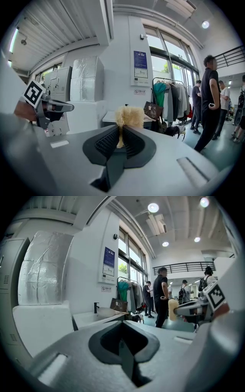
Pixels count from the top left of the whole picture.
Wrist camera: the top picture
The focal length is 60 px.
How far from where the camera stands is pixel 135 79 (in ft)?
3.72

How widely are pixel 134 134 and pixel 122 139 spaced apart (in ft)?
0.18

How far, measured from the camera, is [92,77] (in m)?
0.71

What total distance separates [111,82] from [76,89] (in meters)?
0.65

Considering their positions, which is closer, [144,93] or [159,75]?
[144,93]

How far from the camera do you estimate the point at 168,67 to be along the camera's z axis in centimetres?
158.4

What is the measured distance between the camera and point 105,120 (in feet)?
2.36

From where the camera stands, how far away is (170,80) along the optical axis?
1.23m

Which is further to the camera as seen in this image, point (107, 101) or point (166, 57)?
point (166, 57)

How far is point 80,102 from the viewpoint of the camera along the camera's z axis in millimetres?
664

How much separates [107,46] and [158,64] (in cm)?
164.0

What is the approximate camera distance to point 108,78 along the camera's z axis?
1.14m

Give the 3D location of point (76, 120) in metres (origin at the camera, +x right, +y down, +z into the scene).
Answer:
(-0.612, 0.315, 0.627)

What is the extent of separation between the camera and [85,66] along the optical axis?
2.317 ft

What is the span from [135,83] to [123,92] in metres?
0.30

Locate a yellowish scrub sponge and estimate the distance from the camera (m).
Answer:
[129,117], 0.116 m

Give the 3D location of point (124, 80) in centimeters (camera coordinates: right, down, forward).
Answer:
(4.6, -35.4, 116.2)

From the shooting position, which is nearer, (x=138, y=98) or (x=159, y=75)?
(x=138, y=98)
